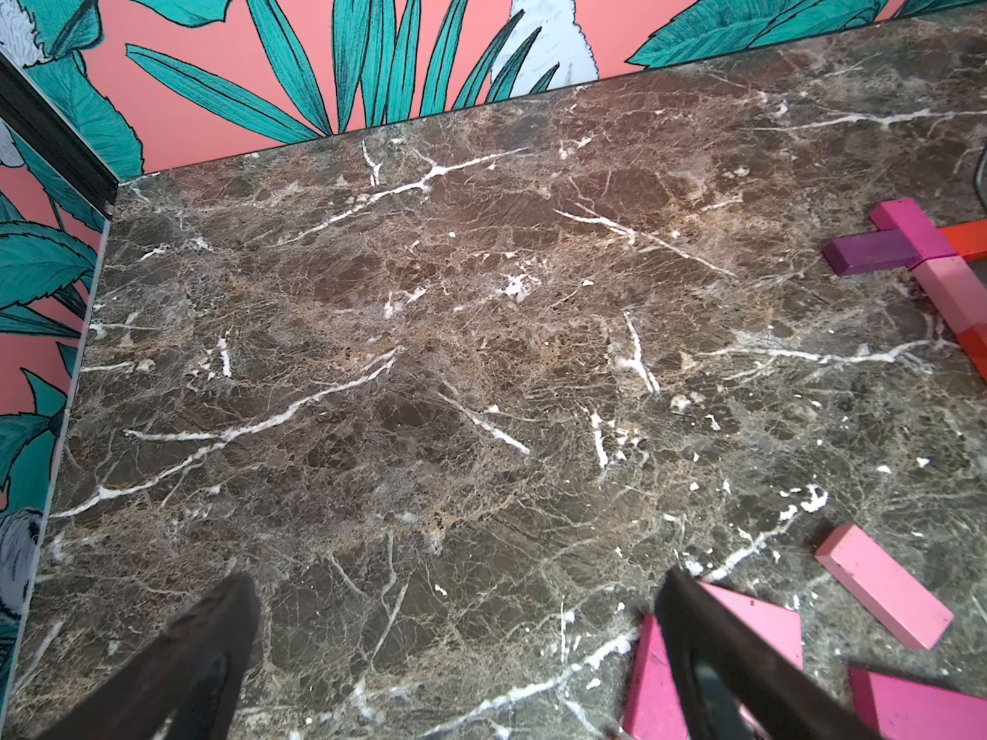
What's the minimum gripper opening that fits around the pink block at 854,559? About 3.2 centimeters across.
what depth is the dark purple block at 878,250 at Approximately 35.3 centimeters.
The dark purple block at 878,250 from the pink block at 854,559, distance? 25.1 centimeters
